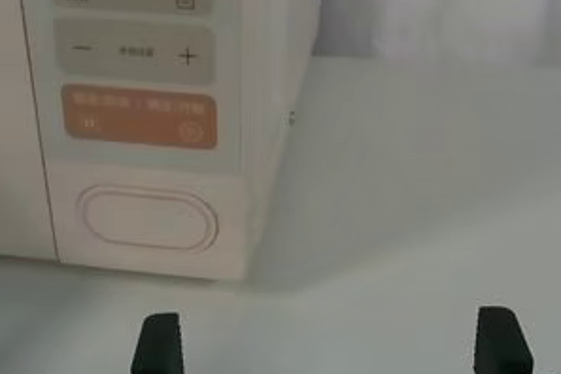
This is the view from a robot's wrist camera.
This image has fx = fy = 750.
what depth is the orange button at (99,114) at
=> ~27.6 centimetres
Please tell me how long the orange button at (99,114) is.
=> ~5.7 centimetres
